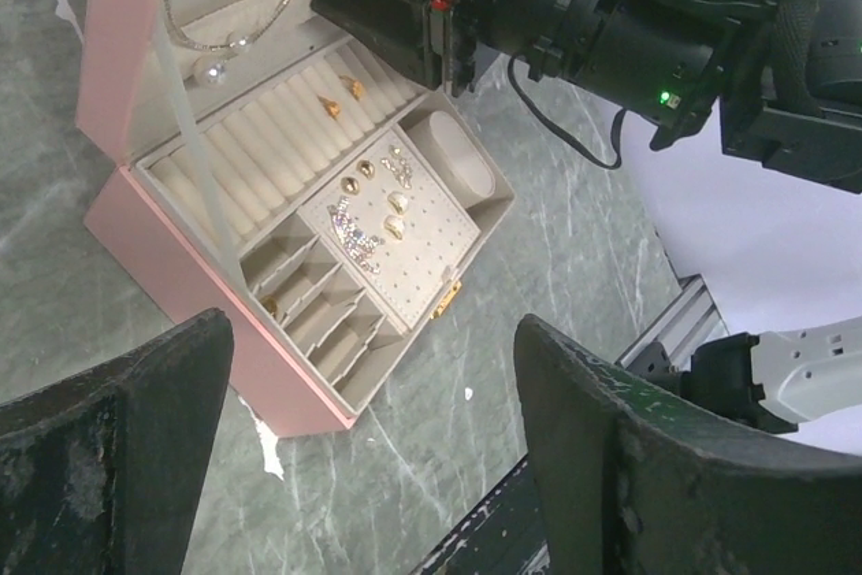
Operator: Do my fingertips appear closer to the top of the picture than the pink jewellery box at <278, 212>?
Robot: No.
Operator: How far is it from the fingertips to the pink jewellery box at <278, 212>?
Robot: That's about 7.5 inches.
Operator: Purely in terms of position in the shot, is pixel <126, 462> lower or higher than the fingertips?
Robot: In the shot, pixel <126, 462> appears lower than the fingertips.
